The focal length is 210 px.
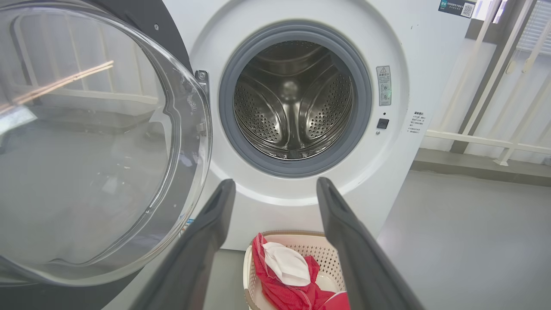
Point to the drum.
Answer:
(295, 101)

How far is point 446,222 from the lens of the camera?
2.907ft

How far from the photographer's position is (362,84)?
422mm

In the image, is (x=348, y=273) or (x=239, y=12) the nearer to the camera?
(x=348, y=273)

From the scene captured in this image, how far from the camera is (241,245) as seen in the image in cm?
61.6

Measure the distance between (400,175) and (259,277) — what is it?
417 mm

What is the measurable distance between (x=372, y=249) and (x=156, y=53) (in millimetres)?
285

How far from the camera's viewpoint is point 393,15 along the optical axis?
0.356 meters

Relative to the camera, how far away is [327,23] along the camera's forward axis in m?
0.377

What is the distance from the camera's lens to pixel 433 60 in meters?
0.385

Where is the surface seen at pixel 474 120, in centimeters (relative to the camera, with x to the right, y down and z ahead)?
(126.5, -19.3, 128.7)

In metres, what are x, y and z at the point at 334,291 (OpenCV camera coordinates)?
(0.157, 0.381, 0.559)

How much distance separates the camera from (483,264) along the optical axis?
27.08 inches

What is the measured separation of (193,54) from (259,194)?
0.359 meters

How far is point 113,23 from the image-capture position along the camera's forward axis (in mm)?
203

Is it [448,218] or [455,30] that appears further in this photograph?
[448,218]

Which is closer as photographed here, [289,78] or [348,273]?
[348,273]

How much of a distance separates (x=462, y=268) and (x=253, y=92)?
0.926 metres
